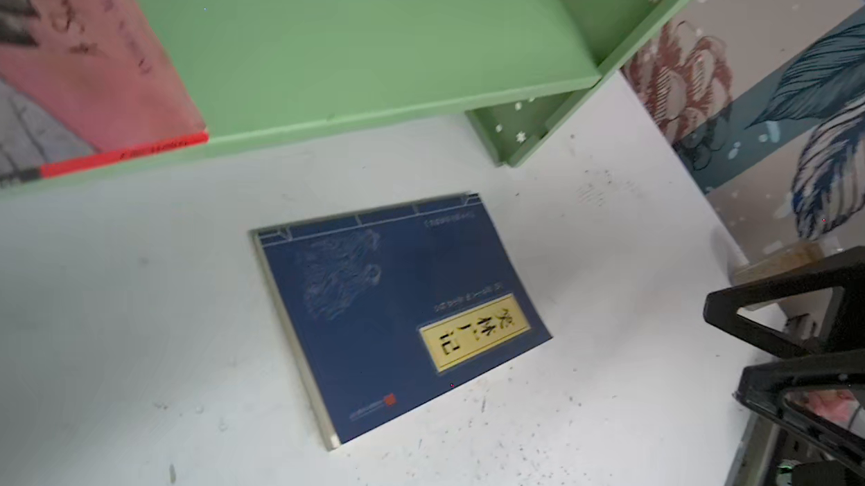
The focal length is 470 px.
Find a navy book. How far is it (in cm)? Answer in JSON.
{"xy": [406, 309], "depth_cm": 31.7}
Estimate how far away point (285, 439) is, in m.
0.256
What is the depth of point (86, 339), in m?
0.227
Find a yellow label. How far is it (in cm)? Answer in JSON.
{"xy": [461, 335], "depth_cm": 33.1}
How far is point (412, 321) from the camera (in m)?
0.315
